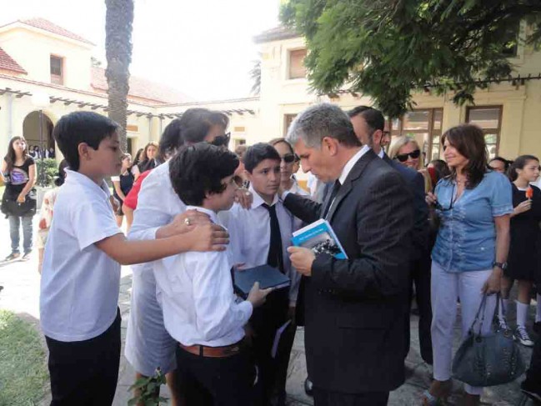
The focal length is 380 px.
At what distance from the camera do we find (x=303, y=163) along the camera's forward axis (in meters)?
1.74

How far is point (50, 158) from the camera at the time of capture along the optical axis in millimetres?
19529

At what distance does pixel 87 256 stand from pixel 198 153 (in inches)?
27.9

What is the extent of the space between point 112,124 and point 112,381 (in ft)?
4.17

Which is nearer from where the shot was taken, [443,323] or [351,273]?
[351,273]

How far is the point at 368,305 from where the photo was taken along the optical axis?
1529 mm

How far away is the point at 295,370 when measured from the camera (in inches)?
129

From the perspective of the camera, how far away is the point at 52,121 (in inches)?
798

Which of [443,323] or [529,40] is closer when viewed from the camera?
[443,323]

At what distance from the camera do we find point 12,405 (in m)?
2.73

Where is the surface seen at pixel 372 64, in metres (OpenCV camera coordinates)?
(1.65, -2.24, 6.10)

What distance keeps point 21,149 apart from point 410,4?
6.25m

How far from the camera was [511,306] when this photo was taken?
4996mm

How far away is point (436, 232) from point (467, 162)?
1.95ft

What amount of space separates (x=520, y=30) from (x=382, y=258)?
4969 millimetres

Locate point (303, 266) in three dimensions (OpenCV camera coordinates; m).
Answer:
(0.13, 0.26, 1.52)

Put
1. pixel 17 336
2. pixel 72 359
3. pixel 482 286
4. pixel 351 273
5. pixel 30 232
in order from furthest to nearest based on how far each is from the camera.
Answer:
pixel 30 232 > pixel 17 336 > pixel 482 286 > pixel 72 359 > pixel 351 273

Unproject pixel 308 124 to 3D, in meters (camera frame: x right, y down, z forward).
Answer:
(0.16, -0.33, 1.60)

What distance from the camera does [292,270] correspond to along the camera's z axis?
245cm

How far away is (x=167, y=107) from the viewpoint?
23.0 meters

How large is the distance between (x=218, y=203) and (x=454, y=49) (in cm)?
492

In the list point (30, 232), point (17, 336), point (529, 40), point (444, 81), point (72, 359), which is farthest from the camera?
point (444, 81)

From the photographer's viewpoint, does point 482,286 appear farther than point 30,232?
No
